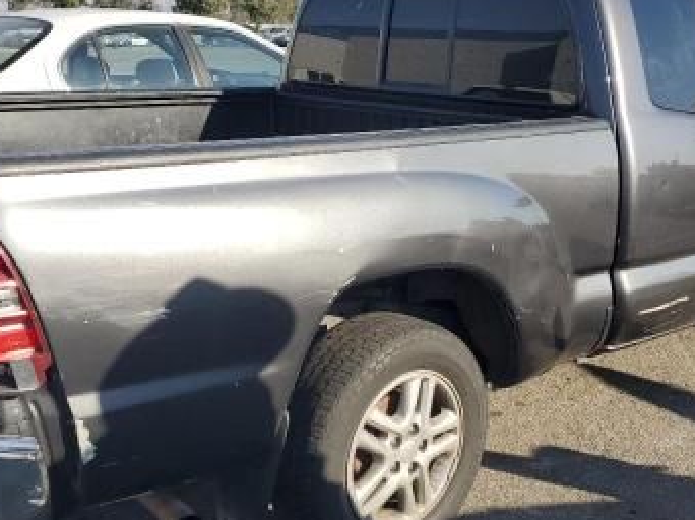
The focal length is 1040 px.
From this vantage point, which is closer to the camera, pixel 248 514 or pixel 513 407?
pixel 248 514

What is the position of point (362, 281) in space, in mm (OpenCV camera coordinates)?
(43, 61, 2953)

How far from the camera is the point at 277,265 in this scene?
8.87 ft

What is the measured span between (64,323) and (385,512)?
134 centimetres

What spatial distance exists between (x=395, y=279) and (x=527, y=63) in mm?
1223

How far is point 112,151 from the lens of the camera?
2484mm

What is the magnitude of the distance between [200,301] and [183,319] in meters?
0.06

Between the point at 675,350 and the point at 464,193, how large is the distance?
2.80m

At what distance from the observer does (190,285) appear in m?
2.55

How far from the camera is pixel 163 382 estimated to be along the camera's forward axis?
8.48 ft

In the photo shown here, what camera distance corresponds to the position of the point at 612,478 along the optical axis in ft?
12.9

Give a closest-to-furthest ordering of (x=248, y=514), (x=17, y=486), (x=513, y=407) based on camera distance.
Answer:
(x=17, y=486)
(x=248, y=514)
(x=513, y=407)

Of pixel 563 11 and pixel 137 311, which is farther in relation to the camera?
pixel 563 11

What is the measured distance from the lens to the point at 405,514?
3.27 meters

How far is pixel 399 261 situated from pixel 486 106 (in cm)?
135

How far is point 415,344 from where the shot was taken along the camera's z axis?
3.12 meters

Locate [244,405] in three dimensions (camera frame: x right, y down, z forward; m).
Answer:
(-0.27, 0.39, 2.74)

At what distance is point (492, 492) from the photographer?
150 inches

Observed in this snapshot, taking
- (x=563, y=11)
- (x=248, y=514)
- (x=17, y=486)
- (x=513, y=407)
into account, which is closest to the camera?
(x=17, y=486)

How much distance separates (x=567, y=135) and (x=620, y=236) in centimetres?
47

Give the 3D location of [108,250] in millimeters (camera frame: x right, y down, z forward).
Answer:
(-556, -21, 2415)

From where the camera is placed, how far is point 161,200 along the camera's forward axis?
2.50 m

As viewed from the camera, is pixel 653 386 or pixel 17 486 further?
pixel 653 386
